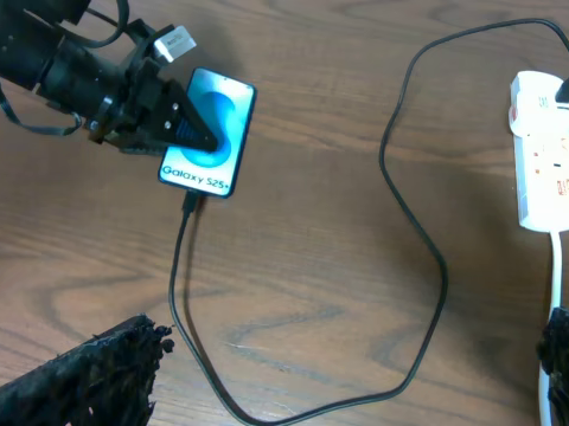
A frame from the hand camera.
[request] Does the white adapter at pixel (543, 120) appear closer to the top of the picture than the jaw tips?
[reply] yes
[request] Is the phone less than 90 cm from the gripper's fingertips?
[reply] yes
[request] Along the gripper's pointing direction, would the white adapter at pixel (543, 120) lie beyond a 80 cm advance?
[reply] no
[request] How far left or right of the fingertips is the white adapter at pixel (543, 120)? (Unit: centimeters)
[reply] right by 21.3 cm
